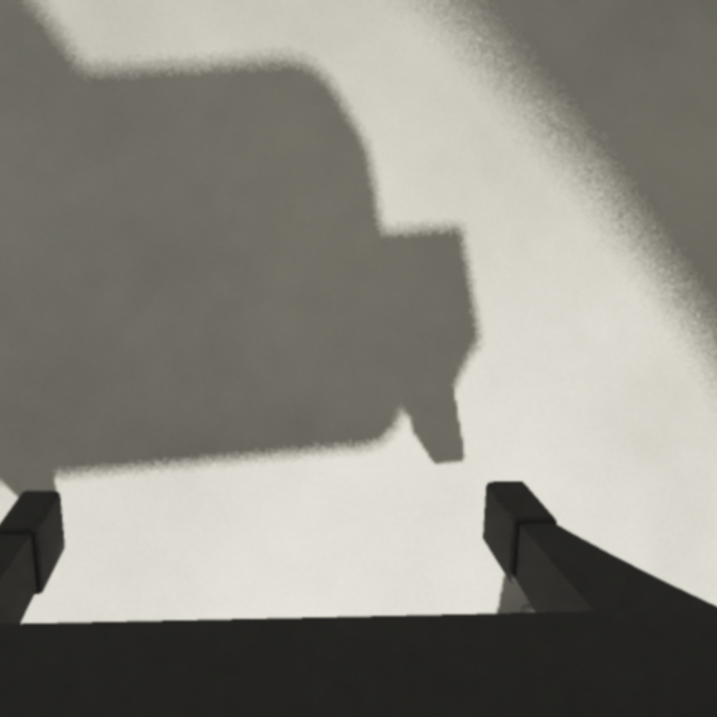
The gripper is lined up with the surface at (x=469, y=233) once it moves 5 centimeters right and 6 centimeters up.
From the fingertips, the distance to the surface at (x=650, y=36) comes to 18 centimeters.
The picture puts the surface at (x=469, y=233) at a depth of 20 centimeters.
